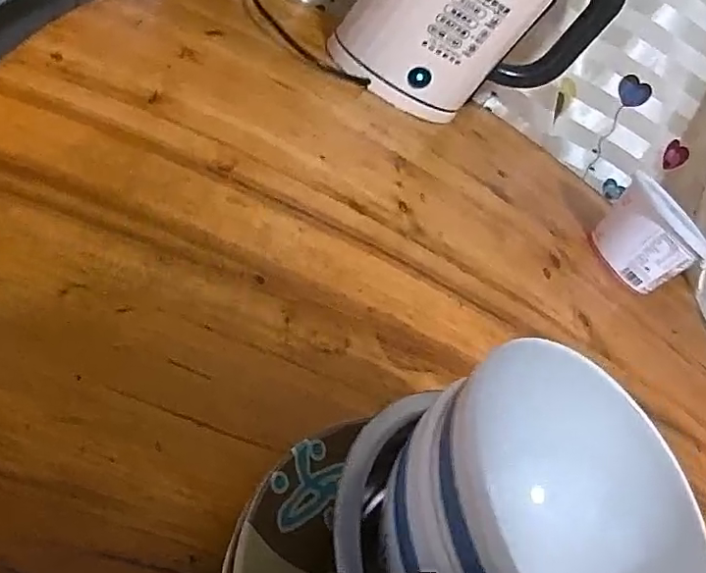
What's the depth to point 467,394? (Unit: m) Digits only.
0.137
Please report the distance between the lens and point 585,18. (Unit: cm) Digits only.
53.6
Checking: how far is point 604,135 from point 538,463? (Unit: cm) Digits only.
70.5
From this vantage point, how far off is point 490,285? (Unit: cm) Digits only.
40.0
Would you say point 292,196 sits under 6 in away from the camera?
nope
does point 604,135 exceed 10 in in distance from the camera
yep
